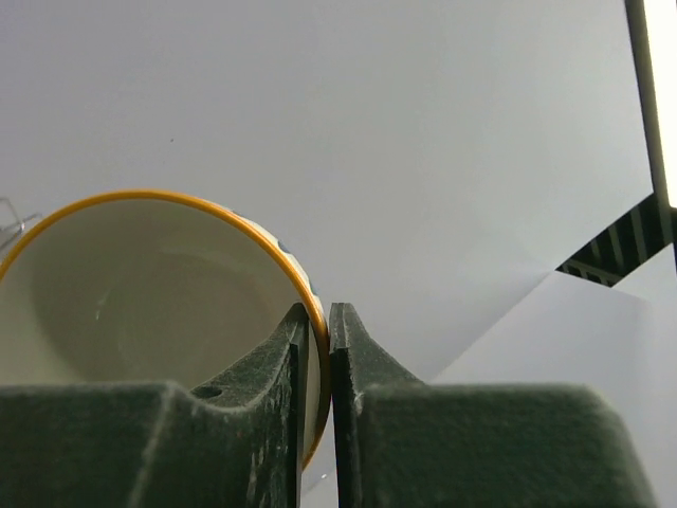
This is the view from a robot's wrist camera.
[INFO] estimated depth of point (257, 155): 0.57 meters
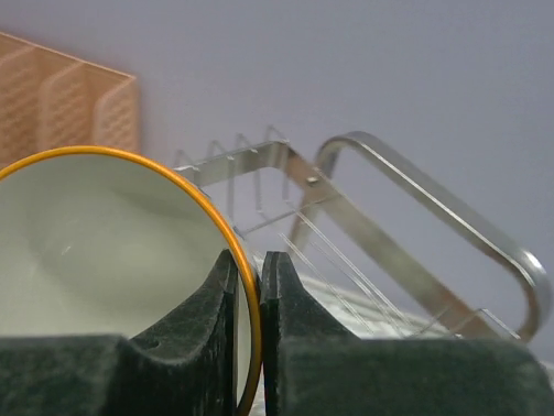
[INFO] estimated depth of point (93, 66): 0.61 meters
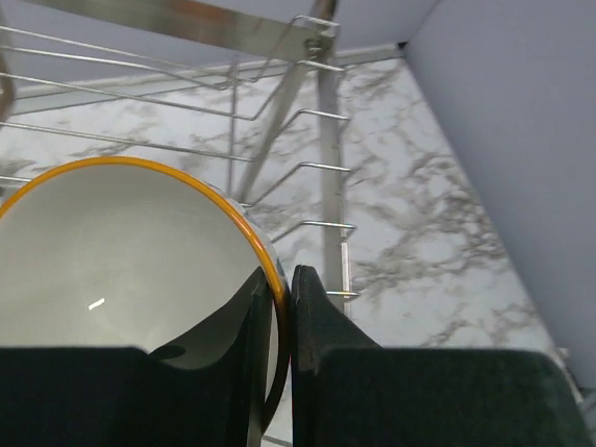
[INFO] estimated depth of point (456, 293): 0.67 meters
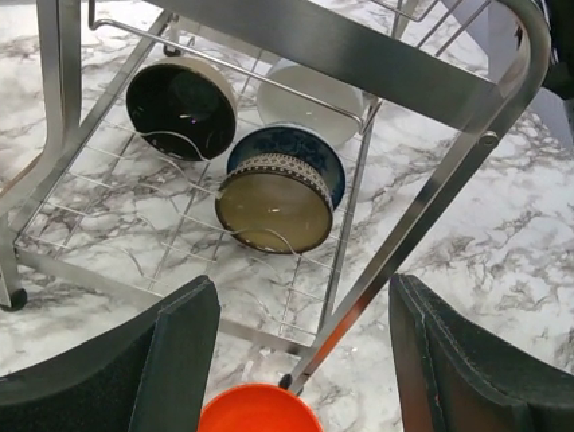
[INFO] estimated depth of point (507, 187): 0.74 meters
